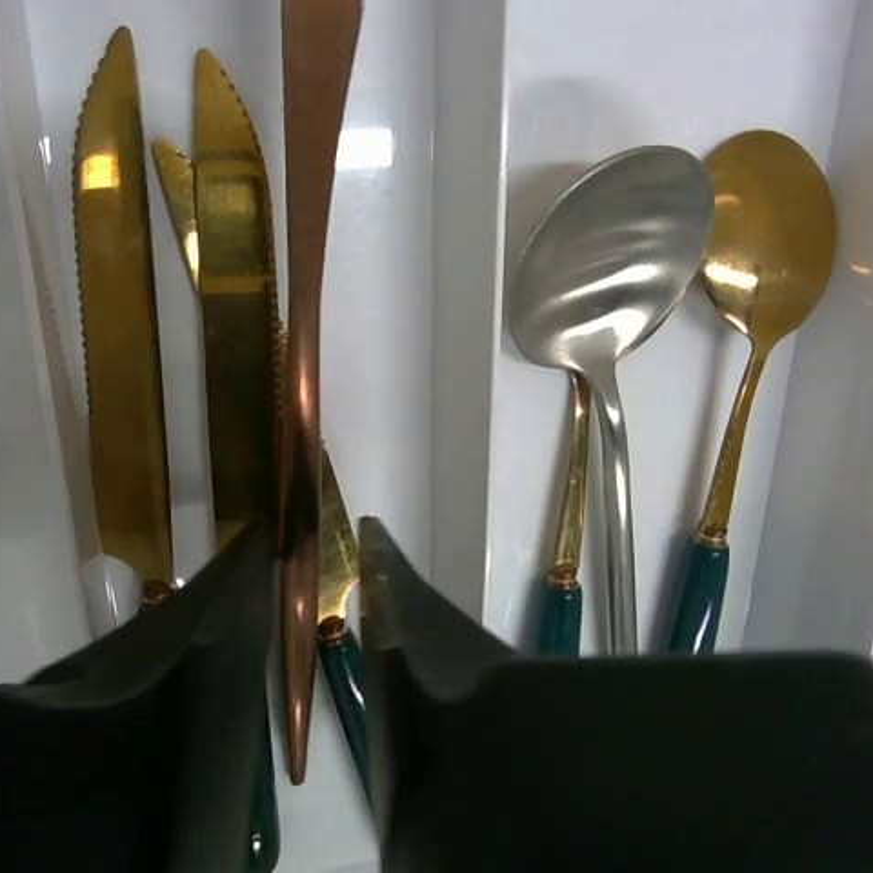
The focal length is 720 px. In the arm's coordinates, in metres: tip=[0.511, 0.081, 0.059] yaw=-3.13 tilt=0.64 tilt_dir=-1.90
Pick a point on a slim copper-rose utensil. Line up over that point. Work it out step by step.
Slim copper-rose utensil: pixel (322, 28)
Going straight down, the gripper lands at: (310, 526)
Offset right in the image ≈ 0.003 m
Offset up in the image ≈ 0.094 m
Image right, in the arm's axes = (cos(yaw), sin(yaw)) = (cos(-3.13), sin(-3.13)) = (-1.000, -0.012)
Image up, in the arm's axes = (-sin(yaw), cos(yaw)) = (0.012, -1.000)
Move = offset right * image right + offset up * image up = 0.003 * (-1.000, -0.012) + 0.094 * (0.012, -1.000) = (-0.002, -0.094) m
New position = tip + move = (0.511, 0.081) + (-0.002, -0.094) = (0.509, -0.013) m
Length of the move = sqrt((-0.002)^2 + (-0.094)^2) = 0.094 m
Lined up to begin with (within 0.02 m)? 0.094 >= 0.02, so no
